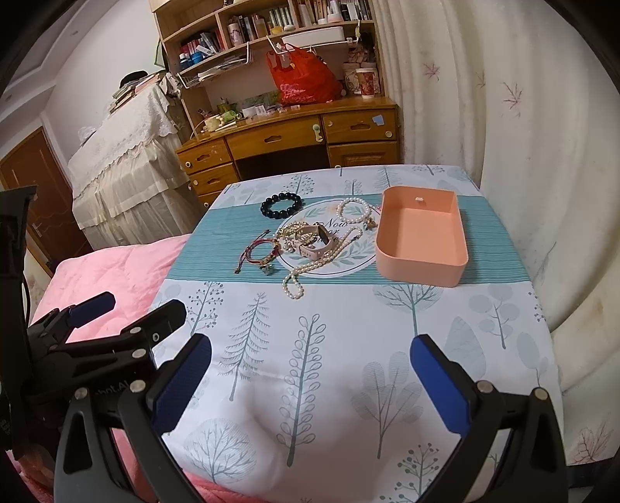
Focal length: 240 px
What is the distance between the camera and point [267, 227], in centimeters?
46.5 cm
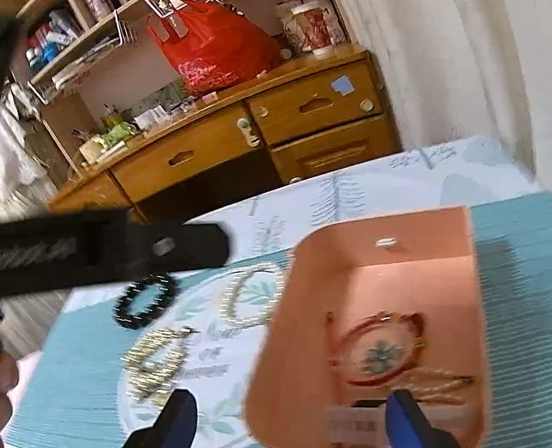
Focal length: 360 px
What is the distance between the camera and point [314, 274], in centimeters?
28.0 cm
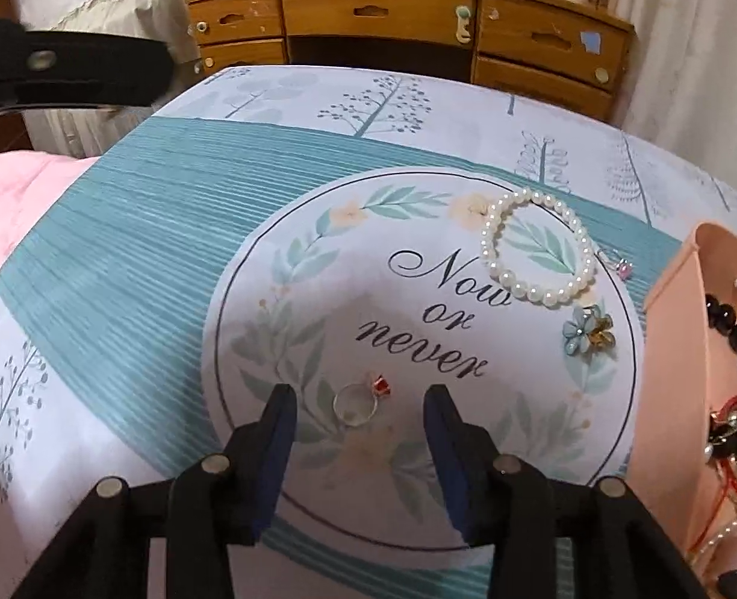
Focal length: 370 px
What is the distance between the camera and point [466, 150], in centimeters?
23.2 cm
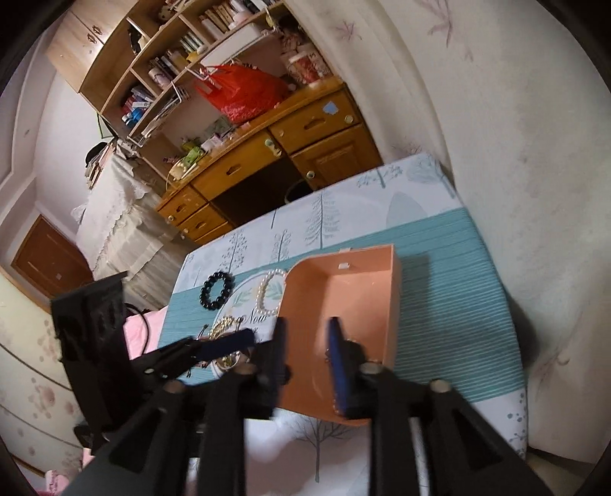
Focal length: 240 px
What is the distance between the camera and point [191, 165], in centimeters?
112.8 cm
